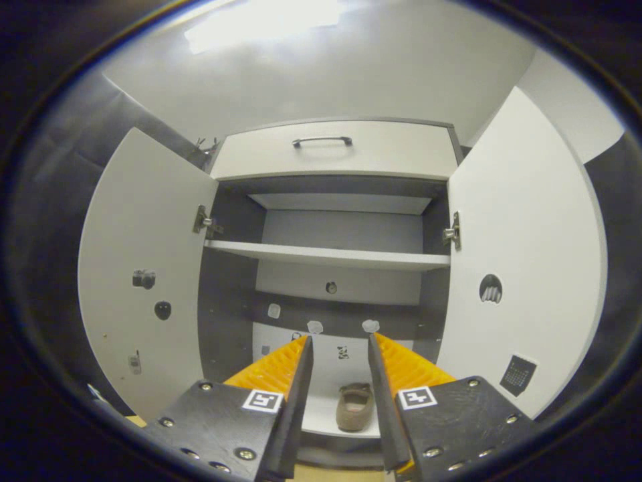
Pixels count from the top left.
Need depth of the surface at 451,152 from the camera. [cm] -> 31.5 cm
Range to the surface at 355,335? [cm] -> 54.4 cm
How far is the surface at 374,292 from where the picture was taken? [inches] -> 22.1 in
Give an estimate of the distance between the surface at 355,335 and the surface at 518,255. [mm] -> 512 mm
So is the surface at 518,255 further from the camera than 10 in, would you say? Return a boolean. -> False
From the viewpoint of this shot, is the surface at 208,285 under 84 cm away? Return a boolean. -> True
